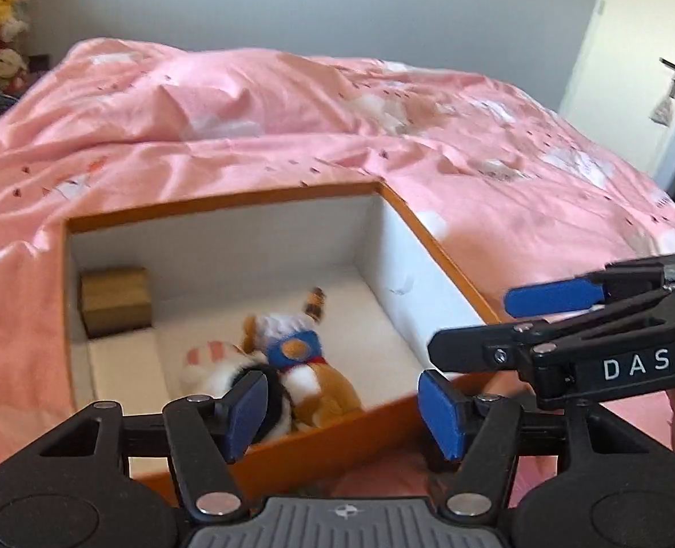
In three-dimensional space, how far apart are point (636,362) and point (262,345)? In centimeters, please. ~27.4cm
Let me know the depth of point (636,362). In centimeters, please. About 10.4cm from the camera.
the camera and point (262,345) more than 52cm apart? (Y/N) N
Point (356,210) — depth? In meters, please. 0.437m or so.
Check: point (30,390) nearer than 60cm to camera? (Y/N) Y
